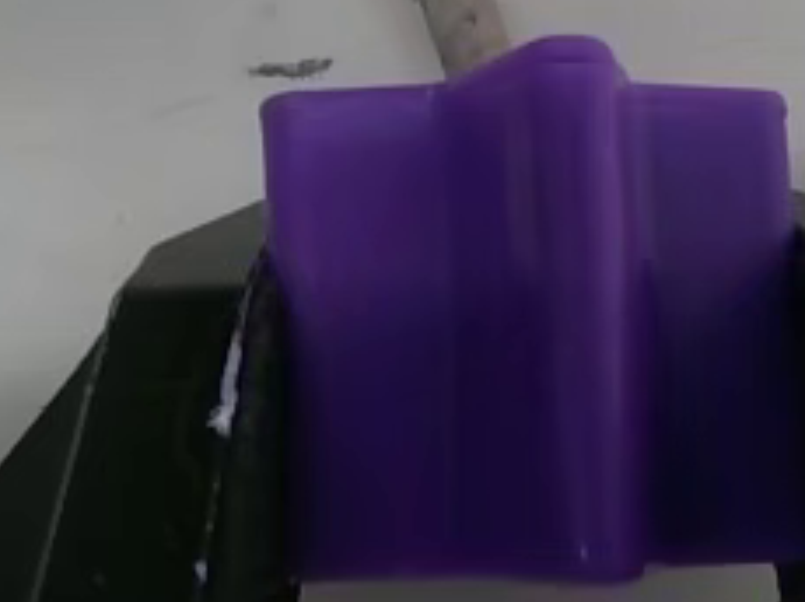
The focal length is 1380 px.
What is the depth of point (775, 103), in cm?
8.2
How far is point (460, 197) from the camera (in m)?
0.08
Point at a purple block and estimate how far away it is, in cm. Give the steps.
Pixel: (533, 253)
Endpoints: (522, 52), (548, 579)
Apparent span = √((548 − 522)² + (579 − 52)²) = 528 px
Actual span ≈ 2.9 cm
Distance from the camera = focal length × actual span ÷ apparent span = 1380 × 2.9 ÷ 528 = 7.6 cm
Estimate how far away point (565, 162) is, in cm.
7.4
